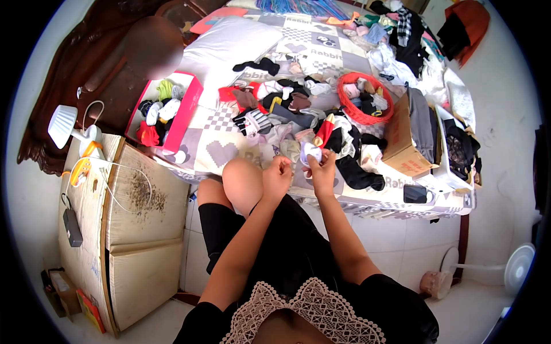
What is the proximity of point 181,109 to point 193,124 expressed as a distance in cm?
11.2

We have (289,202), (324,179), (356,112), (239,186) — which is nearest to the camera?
(324,179)

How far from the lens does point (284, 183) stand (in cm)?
44.1

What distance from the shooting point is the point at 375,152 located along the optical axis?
0.639 metres

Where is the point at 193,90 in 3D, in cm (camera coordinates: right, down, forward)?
(-31.0, -29.9, 56.6)

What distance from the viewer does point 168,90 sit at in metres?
0.566

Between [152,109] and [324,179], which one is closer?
[324,179]

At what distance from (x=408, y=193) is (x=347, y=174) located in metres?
0.612

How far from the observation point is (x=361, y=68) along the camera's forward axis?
81.3 centimetres

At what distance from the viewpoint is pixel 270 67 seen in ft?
2.409

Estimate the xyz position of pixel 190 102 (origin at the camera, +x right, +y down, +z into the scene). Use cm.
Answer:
(-32.4, -25.6, 58.0)

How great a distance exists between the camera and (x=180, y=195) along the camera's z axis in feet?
2.744

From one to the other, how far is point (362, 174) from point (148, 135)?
787 mm

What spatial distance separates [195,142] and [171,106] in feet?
0.560

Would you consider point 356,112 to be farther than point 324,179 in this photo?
Yes

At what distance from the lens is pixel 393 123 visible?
24.08 inches

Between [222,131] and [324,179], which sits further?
[222,131]

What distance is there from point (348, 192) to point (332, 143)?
19.2cm

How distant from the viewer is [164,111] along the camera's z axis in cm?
50.0

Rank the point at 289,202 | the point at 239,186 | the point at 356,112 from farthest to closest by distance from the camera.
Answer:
the point at 356,112 > the point at 289,202 > the point at 239,186

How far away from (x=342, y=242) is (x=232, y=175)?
1.102ft

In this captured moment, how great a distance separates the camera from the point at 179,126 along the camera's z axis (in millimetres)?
562

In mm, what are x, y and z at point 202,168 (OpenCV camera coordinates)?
(-273, -6, 616)
